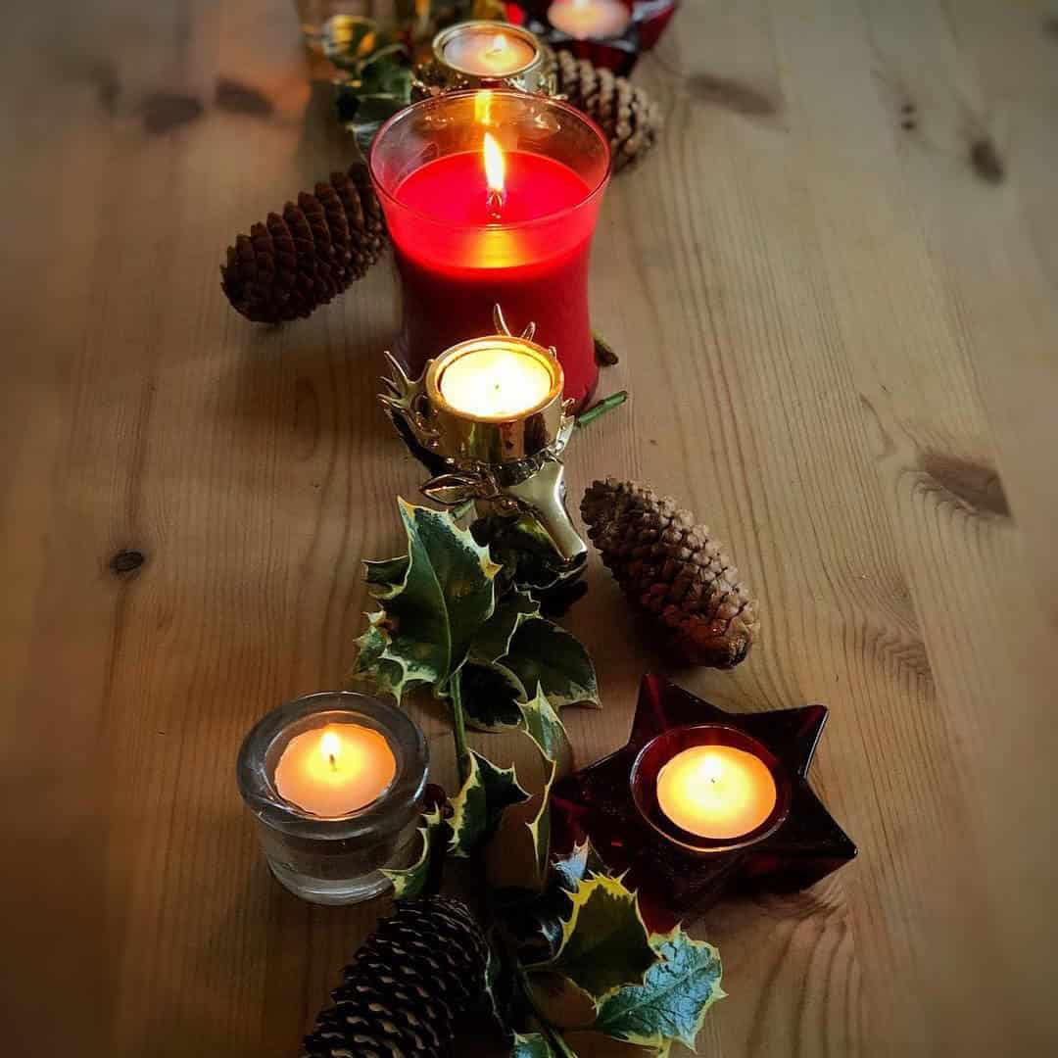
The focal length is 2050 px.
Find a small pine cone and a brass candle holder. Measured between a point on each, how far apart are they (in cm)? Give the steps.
Small pine cone: at (672, 571), depth: about 72.1 cm
Brass candle holder: at (493, 440), depth: about 68.9 cm
Gap across the image: about 7.7 cm
Depth gap = 72.1 - 68.9 = 3.2 cm
Straight-line distance = sqrt(gap across the image^2 + depth gap^2) = sqrt(7.7^2 + 3.2^2) = 8.3 cm
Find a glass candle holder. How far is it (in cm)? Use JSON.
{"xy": [494, 222], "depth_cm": 78.5}
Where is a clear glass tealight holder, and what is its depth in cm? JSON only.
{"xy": [345, 835], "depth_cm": 64.2}
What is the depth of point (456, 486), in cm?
71.2
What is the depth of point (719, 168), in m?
0.96
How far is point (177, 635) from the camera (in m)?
0.75
